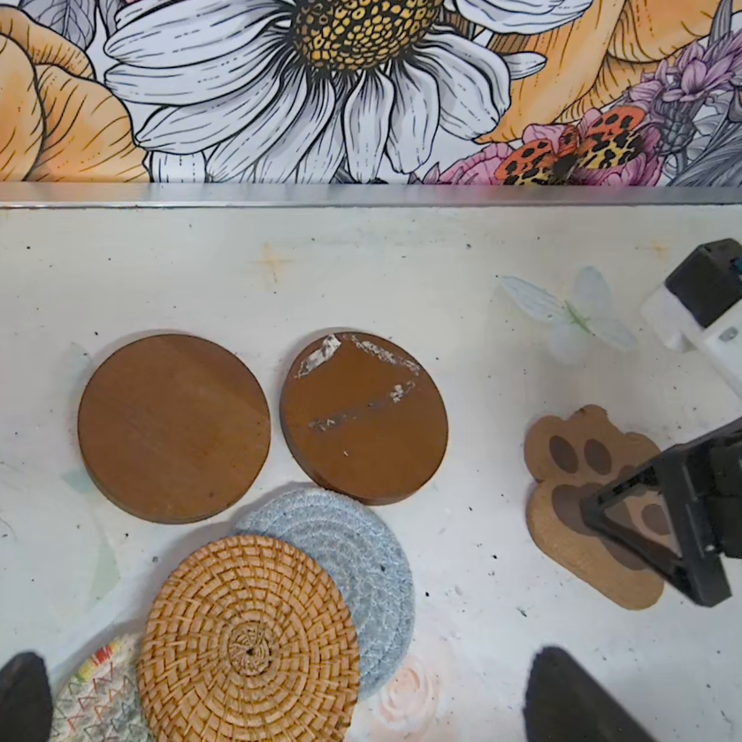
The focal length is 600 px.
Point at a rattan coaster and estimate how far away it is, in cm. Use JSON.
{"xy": [252, 653], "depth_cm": 29.0}
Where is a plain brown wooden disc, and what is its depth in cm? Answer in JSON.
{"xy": [175, 424], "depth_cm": 34.5}
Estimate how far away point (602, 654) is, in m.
0.341
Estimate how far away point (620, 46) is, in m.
0.476
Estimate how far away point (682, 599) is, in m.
0.370
